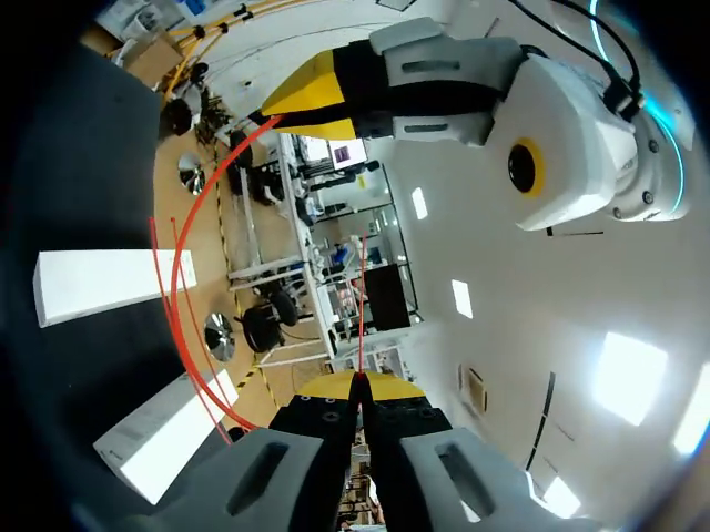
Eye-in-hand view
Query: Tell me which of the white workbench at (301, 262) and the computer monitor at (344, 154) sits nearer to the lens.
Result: It looks like the white workbench is nearer.
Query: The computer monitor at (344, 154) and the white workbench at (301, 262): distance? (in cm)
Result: It comes to 117.9 cm.
